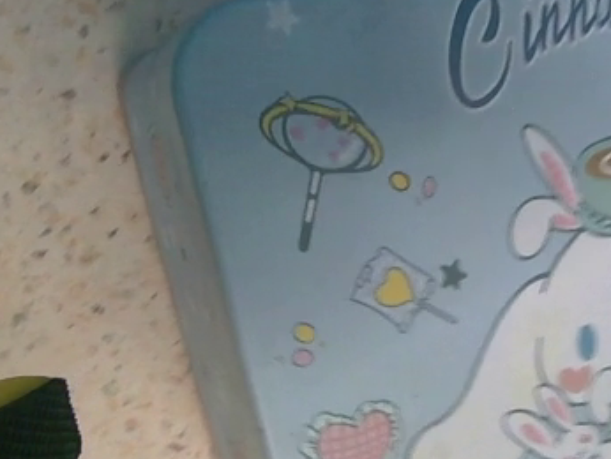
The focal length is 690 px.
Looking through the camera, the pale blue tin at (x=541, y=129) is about 13.2 cm away.
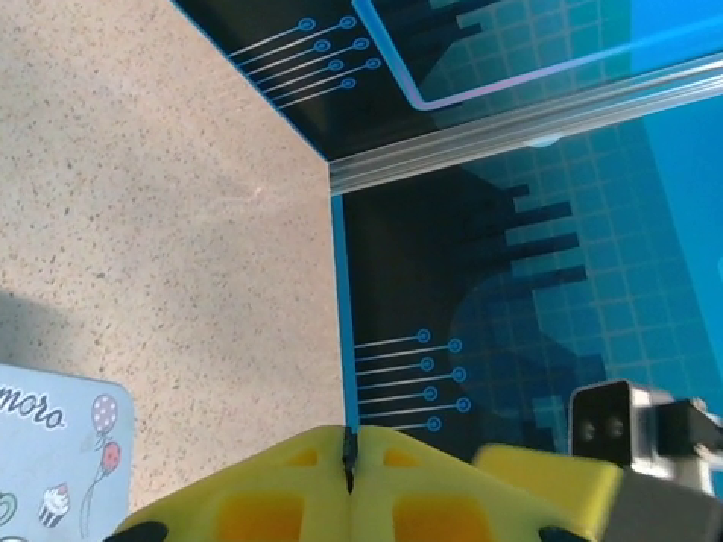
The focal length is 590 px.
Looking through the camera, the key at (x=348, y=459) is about 7.9 cm away.
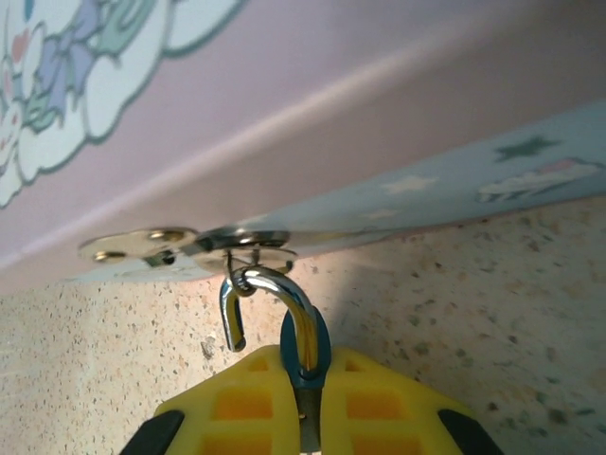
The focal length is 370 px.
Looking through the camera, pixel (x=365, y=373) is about 7.7 cm away.
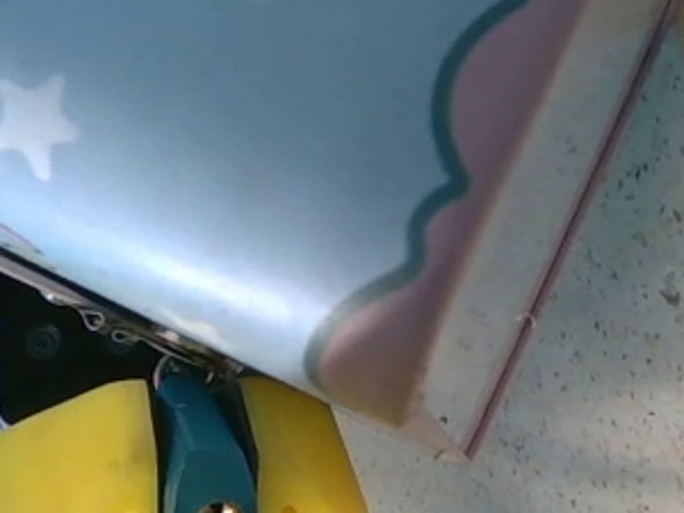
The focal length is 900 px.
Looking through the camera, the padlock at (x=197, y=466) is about 11.1 cm away.
